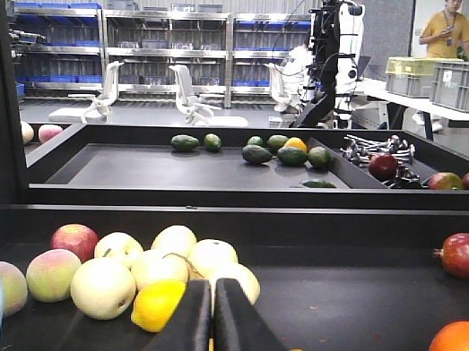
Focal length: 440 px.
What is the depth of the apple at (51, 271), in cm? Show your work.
Physical size ≈ 7.9 cm
Edges: (41, 301), (60, 248)
Size in pixels = √((60 − 41)² + (301 − 248)²) = 56 px
Distance from the camera = focal length × physical size ÷ size in pixels = 440 × 7.9 ÷ 56 = 62.1 cm
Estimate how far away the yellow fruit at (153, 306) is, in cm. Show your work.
Physical size ≈ 6.8 cm
Edges: (141, 328), (168, 280)
Size in pixels = √((168 − 141)² + (328 − 280)²) = 55 px
Distance from the camera = focal length × physical size ÷ size in pixels = 440 × 6.8 ÷ 55 = 54.4 cm
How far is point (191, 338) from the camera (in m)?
0.085
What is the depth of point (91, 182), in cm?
115.6
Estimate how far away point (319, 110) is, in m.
2.496
